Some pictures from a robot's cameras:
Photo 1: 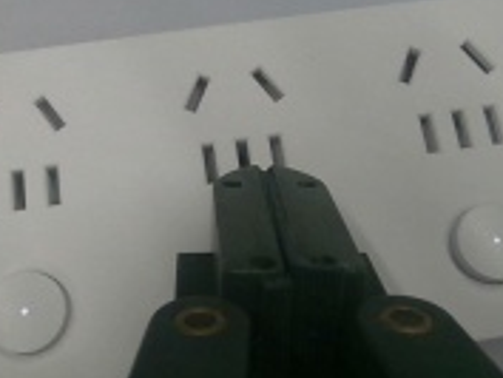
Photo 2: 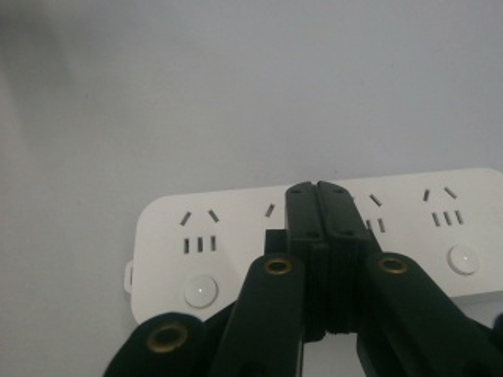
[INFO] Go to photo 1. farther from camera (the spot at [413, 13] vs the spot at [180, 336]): the spot at [413, 13]
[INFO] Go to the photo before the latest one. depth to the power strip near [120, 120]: 11.7 centimetres
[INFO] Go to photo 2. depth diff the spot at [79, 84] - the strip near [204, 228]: 9.0 centimetres
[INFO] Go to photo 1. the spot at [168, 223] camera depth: 11.2 centimetres
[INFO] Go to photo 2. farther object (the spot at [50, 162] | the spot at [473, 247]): the spot at [50, 162]
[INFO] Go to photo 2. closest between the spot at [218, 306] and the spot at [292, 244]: the spot at [292, 244]
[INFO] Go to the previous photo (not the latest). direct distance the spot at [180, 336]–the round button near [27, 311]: 4.8 centimetres
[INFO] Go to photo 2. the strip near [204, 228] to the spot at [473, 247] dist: 13.5 centimetres
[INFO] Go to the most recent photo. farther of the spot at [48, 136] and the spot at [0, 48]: the spot at [0, 48]
